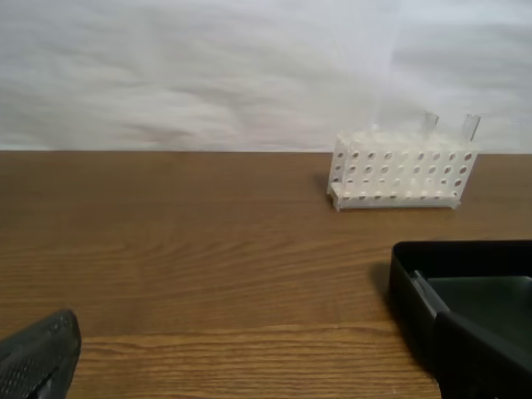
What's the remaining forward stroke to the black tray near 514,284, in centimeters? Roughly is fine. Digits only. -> 23
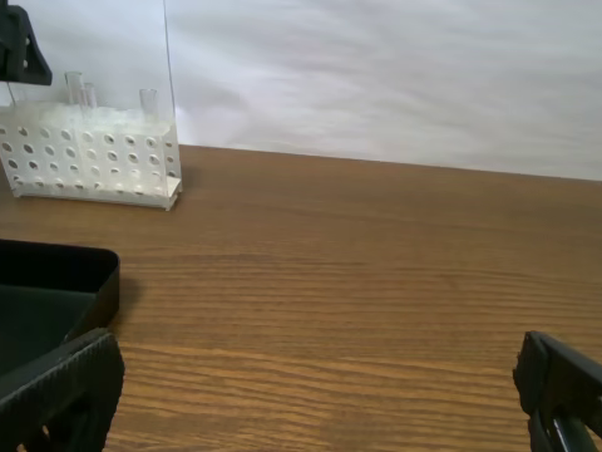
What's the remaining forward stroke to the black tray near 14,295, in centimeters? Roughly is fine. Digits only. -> 16
